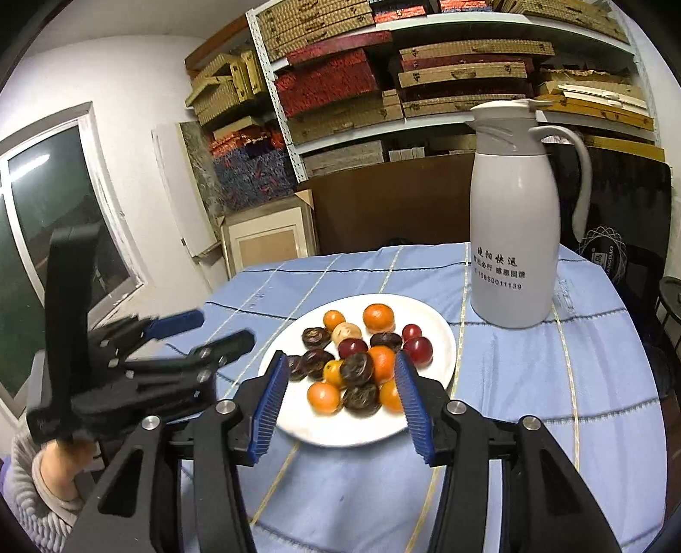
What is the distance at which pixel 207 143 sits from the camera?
4.478 ft

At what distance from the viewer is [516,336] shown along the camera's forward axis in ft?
0.981

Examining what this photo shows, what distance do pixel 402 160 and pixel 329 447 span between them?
1.041 meters

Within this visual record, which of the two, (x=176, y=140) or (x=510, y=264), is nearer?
(x=510, y=264)

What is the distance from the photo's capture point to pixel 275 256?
1354 mm

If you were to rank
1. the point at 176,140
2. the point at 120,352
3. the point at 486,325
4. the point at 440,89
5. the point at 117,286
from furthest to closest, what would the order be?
the point at 176,140 > the point at 117,286 > the point at 440,89 > the point at 486,325 > the point at 120,352

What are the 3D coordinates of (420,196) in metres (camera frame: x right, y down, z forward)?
(0.330, -0.336, 1.035)

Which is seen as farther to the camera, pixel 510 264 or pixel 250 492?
pixel 510 264

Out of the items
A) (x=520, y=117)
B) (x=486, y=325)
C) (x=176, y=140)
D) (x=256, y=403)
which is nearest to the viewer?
(x=256, y=403)

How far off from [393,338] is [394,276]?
8.54 inches

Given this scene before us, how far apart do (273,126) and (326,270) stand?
1439 mm

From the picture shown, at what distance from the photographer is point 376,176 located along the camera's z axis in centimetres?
107.1

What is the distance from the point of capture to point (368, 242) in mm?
1208

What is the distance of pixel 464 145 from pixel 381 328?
0.968 m

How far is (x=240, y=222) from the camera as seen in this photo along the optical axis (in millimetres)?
1394

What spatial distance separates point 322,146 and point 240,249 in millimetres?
734

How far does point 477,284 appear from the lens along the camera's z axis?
345 mm

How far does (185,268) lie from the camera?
1324 millimetres

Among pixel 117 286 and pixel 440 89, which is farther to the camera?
pixel 117 286

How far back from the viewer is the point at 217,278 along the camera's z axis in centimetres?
152.1

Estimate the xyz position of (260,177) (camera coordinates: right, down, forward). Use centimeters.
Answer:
(-44.6, -56.1, 136.9)

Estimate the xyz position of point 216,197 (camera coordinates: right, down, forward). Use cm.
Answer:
(-77.6, -50.2, 148.9)

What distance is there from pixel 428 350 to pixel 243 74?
1.563m
